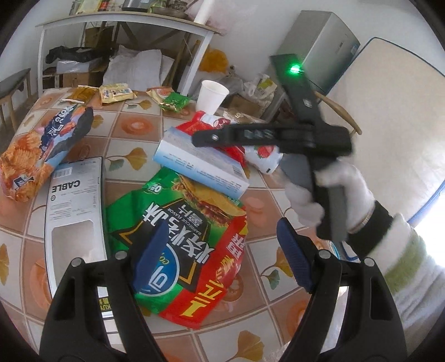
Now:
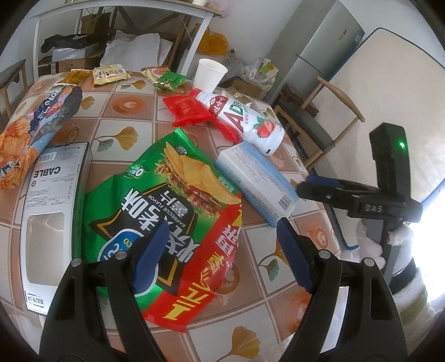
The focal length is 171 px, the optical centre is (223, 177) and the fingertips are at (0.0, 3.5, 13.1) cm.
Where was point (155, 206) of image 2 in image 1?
[175, 217]
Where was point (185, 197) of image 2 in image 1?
[198, 210]
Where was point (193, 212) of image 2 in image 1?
[206, 222]
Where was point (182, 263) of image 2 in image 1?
[200, 264]
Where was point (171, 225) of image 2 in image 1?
[189, 233]
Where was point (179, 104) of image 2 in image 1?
[184, 126]
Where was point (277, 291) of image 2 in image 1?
[279, 299]
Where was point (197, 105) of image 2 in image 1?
[202, 127]
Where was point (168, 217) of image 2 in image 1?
[186, 227]
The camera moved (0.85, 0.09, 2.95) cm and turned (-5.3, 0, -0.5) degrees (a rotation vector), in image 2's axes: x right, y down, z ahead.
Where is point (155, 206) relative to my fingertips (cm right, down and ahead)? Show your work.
Match in image 1: (175, 217)
Lens distortion: small
Without the rotation = (175, 217) rotated by (5.3, 0, 0.5) degrees = (176, 200)
Disparity in x = 176 − 155 = 21 px
Pixels from centre = 176 − 223 = -47 px
Depth = (focal length × move right − pixels from centre × move ahead) ÷ disparity = (171 × 0.85 − (-47) × 2.95) ÷ 21 = (145.35 − (-138.65)) ÷ 21 = 284 ÷ 21 = 13.5 cm
Right of the camera ≈ -5.7 cm
Down from the camera ≈ 2.5 cm
Offset = (right, down, depth) − fingertips = (-5.7, 2.5, 13.5) − (0.0, 3.5, 13.1) = (-5.7, -1.0, 0.4) cm
Would the fingertips close on that exact spot? no
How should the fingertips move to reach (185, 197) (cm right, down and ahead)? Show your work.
Match in image 1: (198, 210)
Lens distortion: small
Without the rotation = (198, 210) rotated by (5.3, 0, 0.5) degrees = (198, 194)
Disparity in x = 198 − 185 = 13 px
Pixels from centre = 198 − 223 = -25 px
Depth = (focal length × move right − pixels from centre × move ahead) ÷ disparity = (171 × 0.85 − (-25) × 2.95) ÷ 13 = (145.35 − (-73.75)) ÷ 13 = 219.1 ÷ 13 = 16.9 cm
Right of the camera ≈ -3.9 cm
Down from the camera ≈ 2.0 cm
Offset = (right, down, depth) − fingertips = (-3.9, 2.0, 16.9) − (0.0, 3.5, 13.1) = (-3.9, -1.5, 3.8) cm
Would the fingertips close on that exact spot? no
